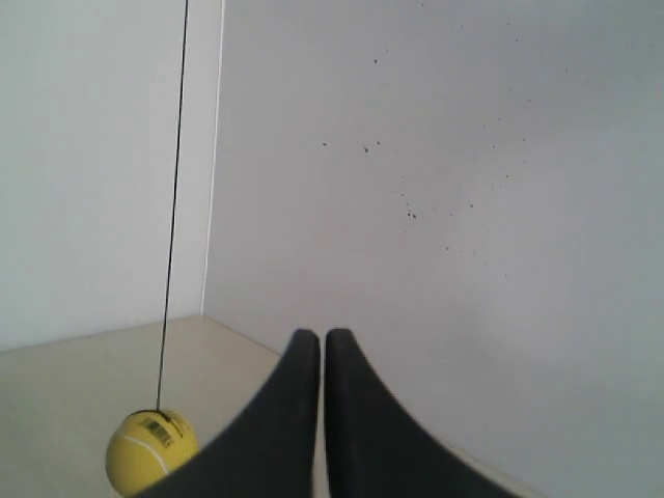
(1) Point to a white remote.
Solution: This image doesn't seem to have a white remote in it.
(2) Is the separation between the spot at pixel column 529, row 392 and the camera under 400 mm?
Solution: nope
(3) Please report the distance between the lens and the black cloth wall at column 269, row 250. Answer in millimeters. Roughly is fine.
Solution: I can't tell, because I don't see any black cloth wall.
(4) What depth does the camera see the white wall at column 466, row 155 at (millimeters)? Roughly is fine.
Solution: It's about 697 mm away.
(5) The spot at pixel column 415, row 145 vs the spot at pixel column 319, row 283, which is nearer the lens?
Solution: The spot at pixel column 415, row 145 is nearer.
